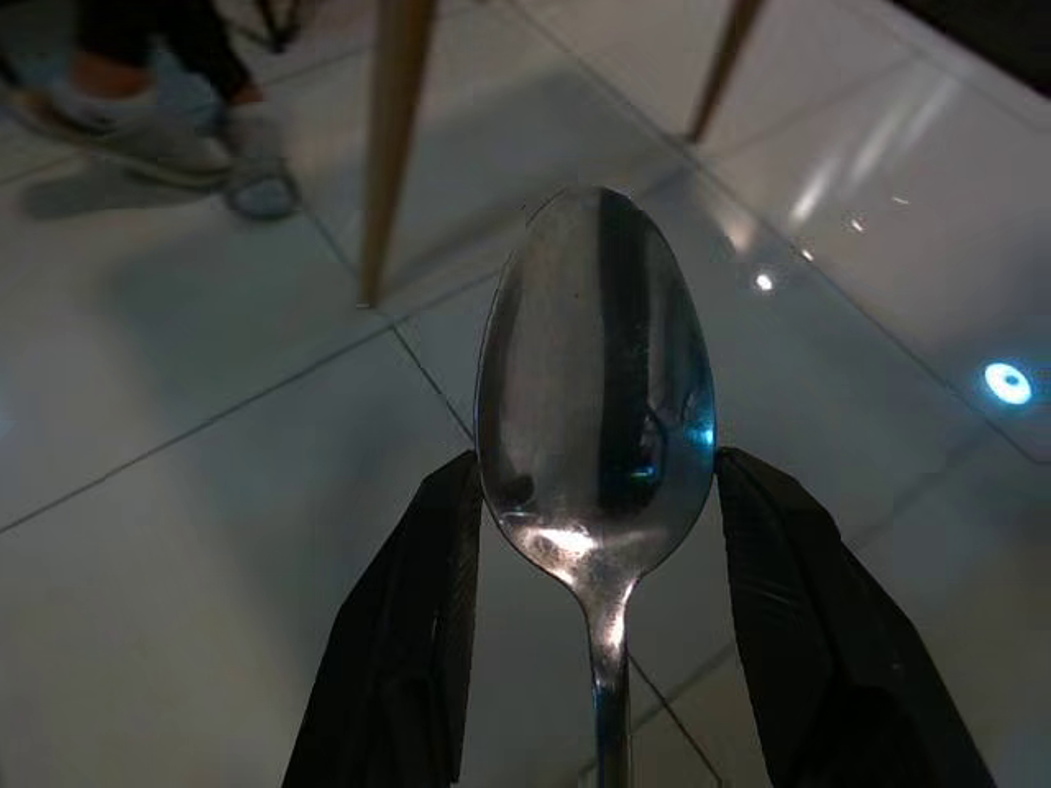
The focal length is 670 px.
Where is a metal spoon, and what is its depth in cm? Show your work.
Position in the image: (596, 406)
Edges: (483, 487), (708, 487)
Apparent size = 708 - 483 = 225 px
Actual size ≈ 3.6 cm
Distance = focal length · actual size / apparent size = 670 · 3.6 / 225 = 10.7 cm
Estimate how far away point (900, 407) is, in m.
0.850
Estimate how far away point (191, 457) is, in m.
0.793
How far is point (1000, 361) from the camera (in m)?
0.885
